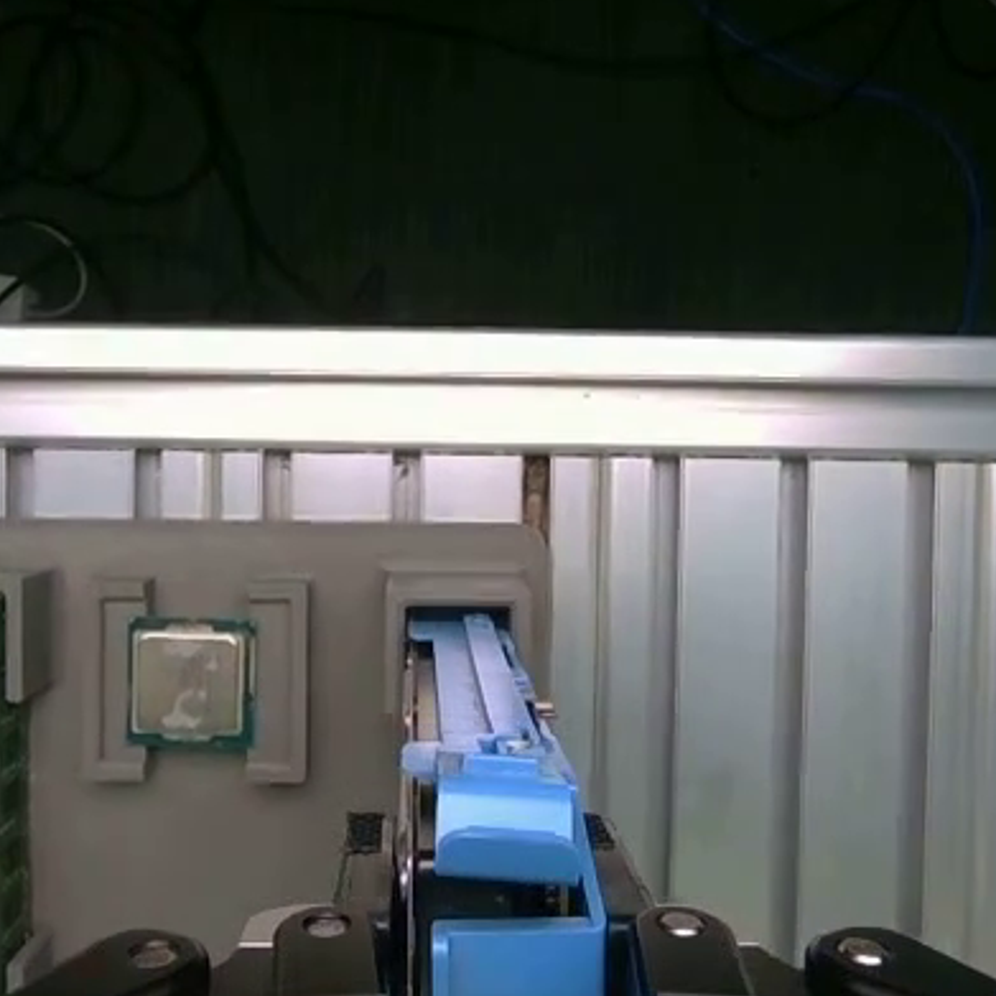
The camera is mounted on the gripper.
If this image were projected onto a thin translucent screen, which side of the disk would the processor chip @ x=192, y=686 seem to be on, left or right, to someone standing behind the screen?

right

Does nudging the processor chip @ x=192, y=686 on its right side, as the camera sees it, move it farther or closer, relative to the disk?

farther

